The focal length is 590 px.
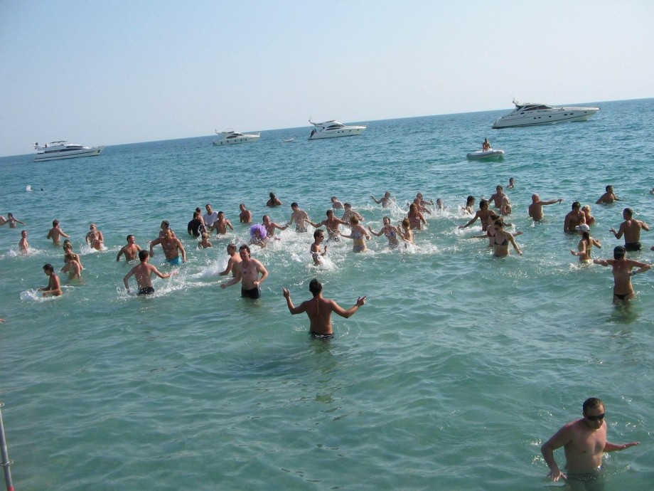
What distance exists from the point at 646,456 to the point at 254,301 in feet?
24.6

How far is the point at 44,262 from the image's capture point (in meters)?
17.3

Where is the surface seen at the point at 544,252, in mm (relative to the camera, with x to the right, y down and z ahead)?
(5100, 158, 13820)

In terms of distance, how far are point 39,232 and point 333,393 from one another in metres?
20.7

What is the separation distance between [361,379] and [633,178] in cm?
2031

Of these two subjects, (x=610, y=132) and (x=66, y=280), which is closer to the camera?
(x=66, y=280)

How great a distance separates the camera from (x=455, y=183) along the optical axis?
88.4 feet

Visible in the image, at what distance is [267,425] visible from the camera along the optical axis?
6883 mm

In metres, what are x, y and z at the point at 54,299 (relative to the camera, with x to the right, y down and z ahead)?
(-5.94, 1.19, 12.87)

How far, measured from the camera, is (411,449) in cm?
623

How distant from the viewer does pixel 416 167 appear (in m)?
36.1

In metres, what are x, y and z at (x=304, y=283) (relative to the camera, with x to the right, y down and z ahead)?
(-0.49, 0.83, 12.82)

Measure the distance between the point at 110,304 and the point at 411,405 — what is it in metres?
7.63

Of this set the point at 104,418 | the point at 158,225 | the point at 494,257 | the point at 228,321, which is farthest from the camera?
the point at 158,225

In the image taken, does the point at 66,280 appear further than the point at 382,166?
No

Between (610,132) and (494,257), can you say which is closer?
(494,257)

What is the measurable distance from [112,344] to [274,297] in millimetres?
3272

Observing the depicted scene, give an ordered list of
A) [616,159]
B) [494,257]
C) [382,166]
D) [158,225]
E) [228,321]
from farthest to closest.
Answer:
[382,166] → [616,159] → [158,225] → [494,257] → [228,321]

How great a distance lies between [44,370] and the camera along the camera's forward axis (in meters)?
9.02

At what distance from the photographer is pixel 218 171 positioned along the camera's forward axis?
49000mm

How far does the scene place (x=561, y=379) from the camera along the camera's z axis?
7.38m

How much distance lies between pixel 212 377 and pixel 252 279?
11.4ft

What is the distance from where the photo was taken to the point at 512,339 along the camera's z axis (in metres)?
8.80
